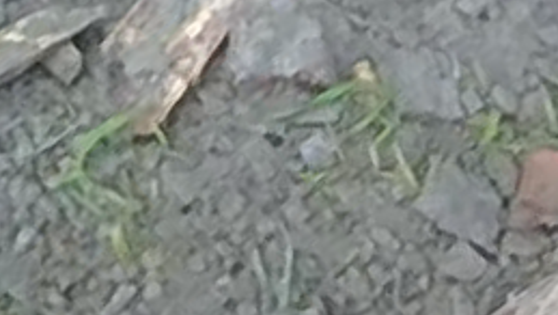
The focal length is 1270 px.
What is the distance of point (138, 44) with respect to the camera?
77.2 cm

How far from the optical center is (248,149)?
75.4 cm

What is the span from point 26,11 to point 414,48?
0.25 meters

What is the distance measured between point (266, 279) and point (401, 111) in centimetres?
13.3

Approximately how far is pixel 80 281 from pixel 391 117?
0.20 metres

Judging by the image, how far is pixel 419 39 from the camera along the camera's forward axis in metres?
0.77

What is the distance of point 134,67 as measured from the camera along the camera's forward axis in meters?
0.77

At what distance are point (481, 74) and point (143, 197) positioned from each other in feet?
0.70

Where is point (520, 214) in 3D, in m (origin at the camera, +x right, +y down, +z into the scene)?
(0.137, 0.032, 0.714)

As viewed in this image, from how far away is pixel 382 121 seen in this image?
29.60 inches

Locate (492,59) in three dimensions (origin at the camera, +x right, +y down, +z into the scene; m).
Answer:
(0.129, -0.059, 0.764)

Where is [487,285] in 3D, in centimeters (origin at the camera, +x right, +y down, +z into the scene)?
(11.8, 7.2, 70.9)

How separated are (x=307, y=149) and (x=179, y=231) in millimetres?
90

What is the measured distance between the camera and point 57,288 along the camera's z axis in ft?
2.33

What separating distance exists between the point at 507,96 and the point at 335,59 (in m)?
0.10

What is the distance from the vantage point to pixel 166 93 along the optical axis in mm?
766

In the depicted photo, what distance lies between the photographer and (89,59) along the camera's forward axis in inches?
30.96

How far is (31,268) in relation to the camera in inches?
28.33
